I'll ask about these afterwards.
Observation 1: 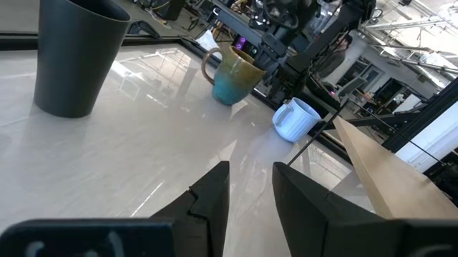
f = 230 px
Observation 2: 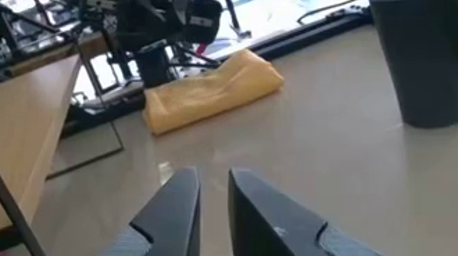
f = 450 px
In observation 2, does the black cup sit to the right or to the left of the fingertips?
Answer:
Right
